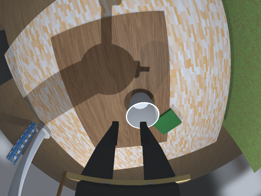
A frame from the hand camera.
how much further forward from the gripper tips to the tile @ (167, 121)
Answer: 17.6 centimeters
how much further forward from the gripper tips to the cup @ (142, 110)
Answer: 17.6 centimeters
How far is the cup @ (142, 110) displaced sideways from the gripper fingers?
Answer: 3.8 centimeters to the right
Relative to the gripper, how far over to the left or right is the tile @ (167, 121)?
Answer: 13.7 centimeters to the right
